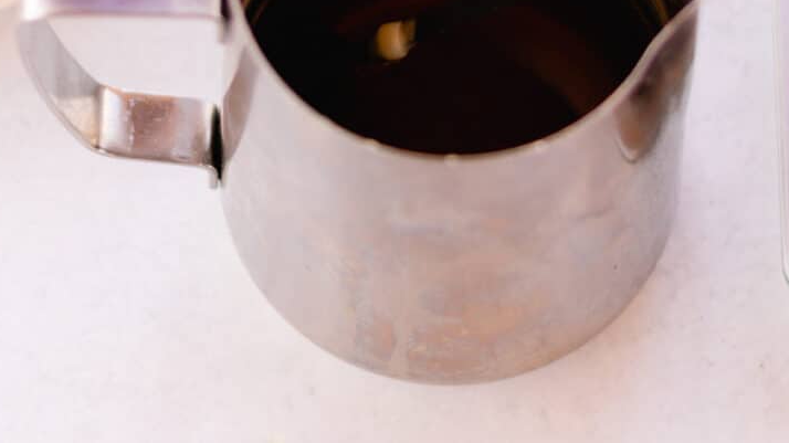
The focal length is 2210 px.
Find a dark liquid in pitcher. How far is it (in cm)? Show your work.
Pixel: (465, 60)
Endpoints: (249, 6), (649, 39)
Apparent size = sqrt((649 - 249)**2 + (39 - 6)**2) = 401 px
Actual size ~ 8.2 cm
Depth = focal length * actual size / apparent size = 2210 * 8.2 / 401 = 45.2 cm
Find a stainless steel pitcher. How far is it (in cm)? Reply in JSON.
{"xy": [369, 198], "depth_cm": 37.8}
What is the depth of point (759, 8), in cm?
48.8
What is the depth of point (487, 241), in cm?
38.6
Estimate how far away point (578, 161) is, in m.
0.38
